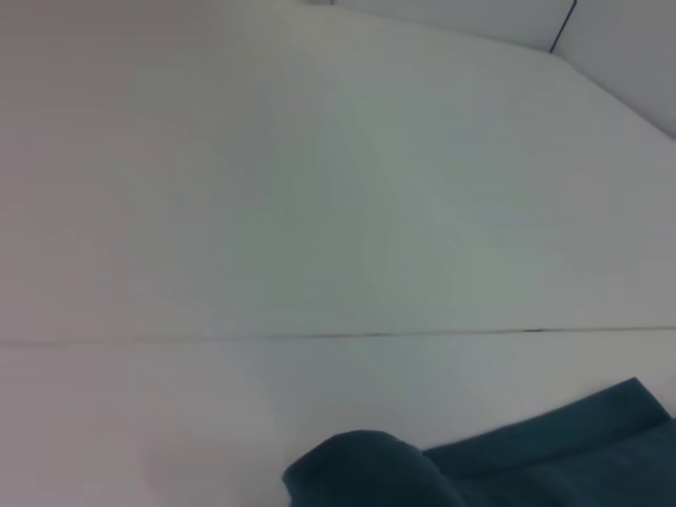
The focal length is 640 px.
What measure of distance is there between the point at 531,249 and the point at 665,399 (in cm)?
13.6

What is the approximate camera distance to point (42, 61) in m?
0.459

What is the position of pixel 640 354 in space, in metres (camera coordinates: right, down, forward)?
(0.188, 0.059, 0.394)

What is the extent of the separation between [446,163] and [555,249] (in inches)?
4.66

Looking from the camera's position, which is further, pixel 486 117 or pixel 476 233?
pixel 486 117

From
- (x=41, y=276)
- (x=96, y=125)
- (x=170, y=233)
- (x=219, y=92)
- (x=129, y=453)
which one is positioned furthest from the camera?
(x=219, y=92)

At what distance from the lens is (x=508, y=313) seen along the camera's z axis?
38.6cm

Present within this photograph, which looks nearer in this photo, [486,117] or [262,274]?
[262,274]

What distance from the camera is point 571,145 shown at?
2.195 ft

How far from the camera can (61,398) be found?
246mm

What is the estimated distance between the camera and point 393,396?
0.300 m

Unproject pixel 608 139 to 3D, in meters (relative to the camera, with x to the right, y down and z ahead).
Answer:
(0.311, -0.132, 0.726)

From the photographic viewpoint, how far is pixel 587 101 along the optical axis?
32.41 inches

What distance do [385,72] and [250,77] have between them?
0.587 feet

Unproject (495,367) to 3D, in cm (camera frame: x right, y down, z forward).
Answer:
(8.7, 5.8, 34.1)

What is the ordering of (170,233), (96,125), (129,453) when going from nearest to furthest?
(129,453) → (170,233) → (96,125)

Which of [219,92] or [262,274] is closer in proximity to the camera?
[262,274]

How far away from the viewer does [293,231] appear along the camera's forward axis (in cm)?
38.5

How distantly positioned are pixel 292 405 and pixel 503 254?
0.223m

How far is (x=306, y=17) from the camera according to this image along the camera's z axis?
0.739m

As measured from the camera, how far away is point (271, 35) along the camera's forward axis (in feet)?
2.152

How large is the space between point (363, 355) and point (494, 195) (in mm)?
247

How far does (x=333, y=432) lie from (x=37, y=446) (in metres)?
0.113
